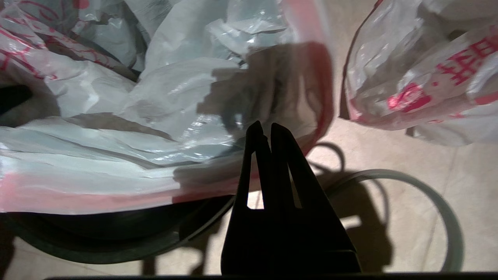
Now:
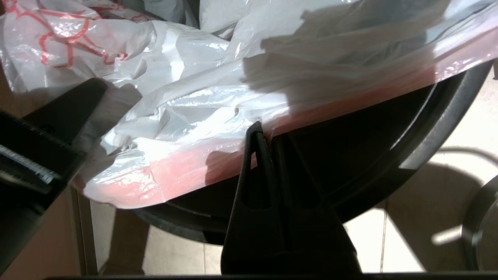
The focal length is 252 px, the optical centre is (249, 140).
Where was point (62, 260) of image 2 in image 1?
out of view
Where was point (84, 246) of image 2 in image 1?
out of view
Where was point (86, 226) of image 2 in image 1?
out of view
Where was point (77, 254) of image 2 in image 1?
out of view
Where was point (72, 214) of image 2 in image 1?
out of view
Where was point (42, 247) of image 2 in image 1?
out of view
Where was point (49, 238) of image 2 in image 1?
out of view
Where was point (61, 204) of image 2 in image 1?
out of view
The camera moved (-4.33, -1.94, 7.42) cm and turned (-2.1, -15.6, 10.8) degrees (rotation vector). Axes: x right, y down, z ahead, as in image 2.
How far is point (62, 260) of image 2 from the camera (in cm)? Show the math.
In image 1: out of view, so can't triangulate
Estimated depth ≈ 53.1 cm
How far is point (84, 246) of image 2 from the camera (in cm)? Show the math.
In image 1: out of view, so can't triangulate
Estimated depth ≈ 56.8 cm
